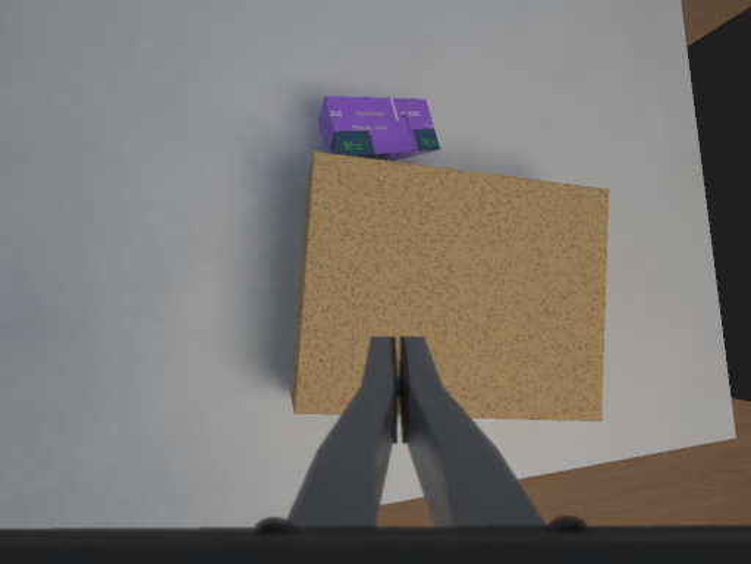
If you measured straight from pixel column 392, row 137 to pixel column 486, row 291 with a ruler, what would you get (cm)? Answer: 16.7
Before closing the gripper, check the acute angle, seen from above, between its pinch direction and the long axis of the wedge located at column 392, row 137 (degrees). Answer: 16
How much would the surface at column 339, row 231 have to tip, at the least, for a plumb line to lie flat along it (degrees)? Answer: 90
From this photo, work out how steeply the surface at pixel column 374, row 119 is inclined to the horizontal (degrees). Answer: 28
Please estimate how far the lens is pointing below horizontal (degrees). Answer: 78
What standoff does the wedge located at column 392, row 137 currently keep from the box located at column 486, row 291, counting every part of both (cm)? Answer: 0.8
